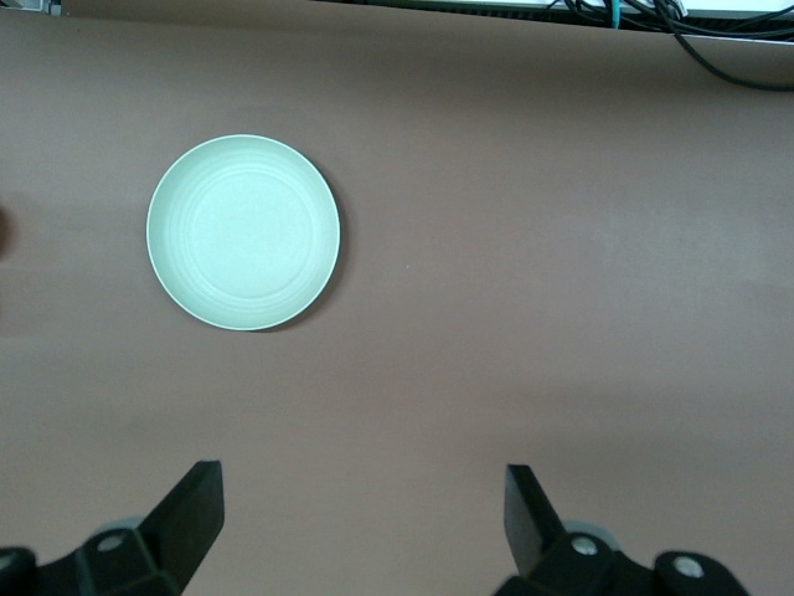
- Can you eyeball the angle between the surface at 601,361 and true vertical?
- Around 90°.
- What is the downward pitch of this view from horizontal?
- Around 89°.
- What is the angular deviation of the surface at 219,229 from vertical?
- Around 88°.
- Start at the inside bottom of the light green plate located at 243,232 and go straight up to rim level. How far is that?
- Around 17 mm.
